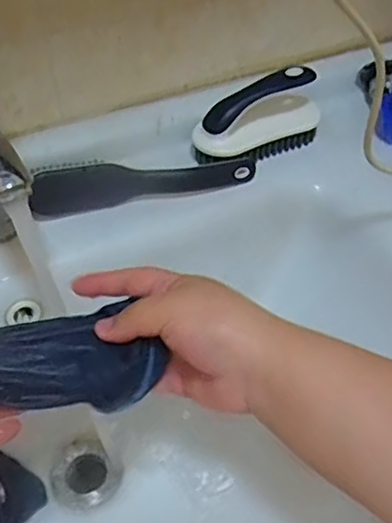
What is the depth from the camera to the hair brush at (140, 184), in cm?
54.5
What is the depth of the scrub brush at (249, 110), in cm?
57.4
